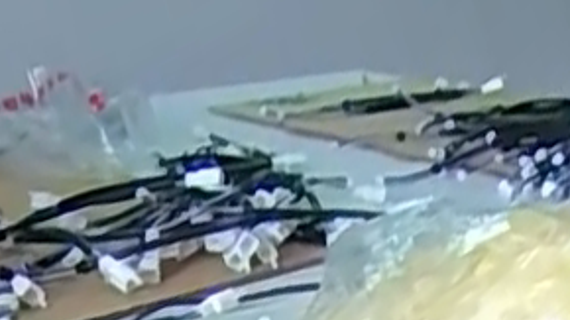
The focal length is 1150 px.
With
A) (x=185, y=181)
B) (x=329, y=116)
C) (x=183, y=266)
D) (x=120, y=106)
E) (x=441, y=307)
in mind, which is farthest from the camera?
(x=329, y=116)

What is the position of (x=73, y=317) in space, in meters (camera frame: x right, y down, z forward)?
(-0.148, 0.110, 0.799)

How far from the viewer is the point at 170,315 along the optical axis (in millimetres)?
788

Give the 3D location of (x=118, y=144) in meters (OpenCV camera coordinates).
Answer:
(-0.199, -0.019, 1.382)

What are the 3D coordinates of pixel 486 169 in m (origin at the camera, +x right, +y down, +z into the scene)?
(0.210, 0.011, 1.209)

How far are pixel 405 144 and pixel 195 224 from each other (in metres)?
0.564

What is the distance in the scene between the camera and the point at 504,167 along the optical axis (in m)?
1.211

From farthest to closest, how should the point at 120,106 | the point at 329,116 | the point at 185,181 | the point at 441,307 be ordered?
the point at 329,116 → the point at 120,106 → the point at 185,181 → the point at 441,307

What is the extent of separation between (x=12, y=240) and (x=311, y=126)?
76.6 cm

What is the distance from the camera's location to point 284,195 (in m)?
0.944

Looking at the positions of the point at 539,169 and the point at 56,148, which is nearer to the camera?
the point at 539,169

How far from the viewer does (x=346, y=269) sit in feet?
2.605

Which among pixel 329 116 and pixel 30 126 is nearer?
pixel 30 126

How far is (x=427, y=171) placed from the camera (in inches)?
49.36

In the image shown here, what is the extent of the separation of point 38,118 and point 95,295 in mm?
609

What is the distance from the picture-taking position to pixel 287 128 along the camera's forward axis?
166.4 cm

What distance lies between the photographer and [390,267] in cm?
63.5

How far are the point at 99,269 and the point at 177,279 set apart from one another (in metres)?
0.063

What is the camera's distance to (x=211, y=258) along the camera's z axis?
90.4 centimetres

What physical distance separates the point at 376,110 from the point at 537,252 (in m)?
1.109

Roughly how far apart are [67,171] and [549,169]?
561 millimetres

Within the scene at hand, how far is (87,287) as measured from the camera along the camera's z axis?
33.53 inches

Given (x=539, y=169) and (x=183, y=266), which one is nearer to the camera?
(x=183, y=266)
